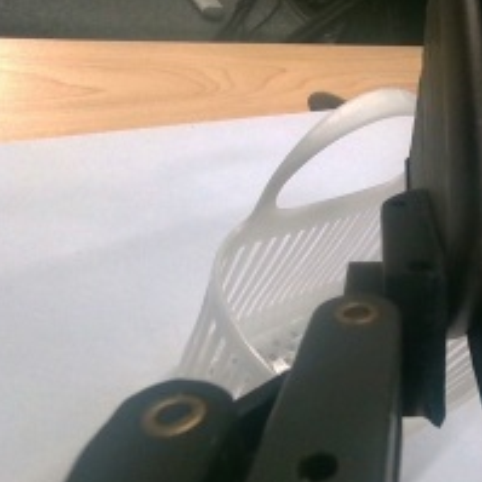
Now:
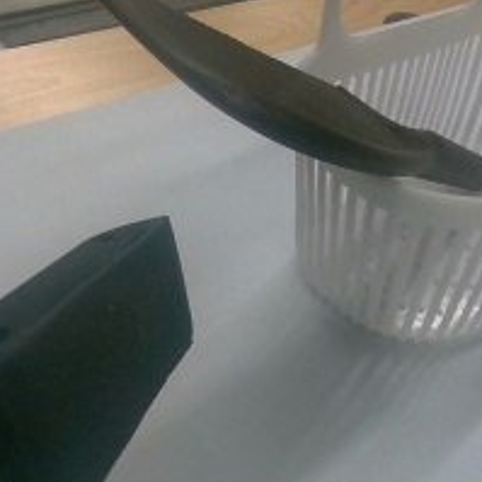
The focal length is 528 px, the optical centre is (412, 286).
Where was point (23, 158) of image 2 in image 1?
out of view
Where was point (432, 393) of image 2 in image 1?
out of view
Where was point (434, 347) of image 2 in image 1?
out of view
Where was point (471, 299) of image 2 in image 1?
hidden
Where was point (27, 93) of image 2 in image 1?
out of view
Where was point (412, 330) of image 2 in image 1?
hidden
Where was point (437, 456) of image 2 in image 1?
out of view
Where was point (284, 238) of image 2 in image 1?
[165, 346]
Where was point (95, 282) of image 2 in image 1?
on the gripper
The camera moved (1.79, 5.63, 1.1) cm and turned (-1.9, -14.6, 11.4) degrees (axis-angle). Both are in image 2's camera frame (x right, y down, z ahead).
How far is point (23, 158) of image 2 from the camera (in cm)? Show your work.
In image 1: out of view, so can't triangulate
Estimated depth ≈ 24.3 cm
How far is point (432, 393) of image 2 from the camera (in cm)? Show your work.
In image 1: out of view, so can't triangulate
Estimated depth ≈ 21.4 cm
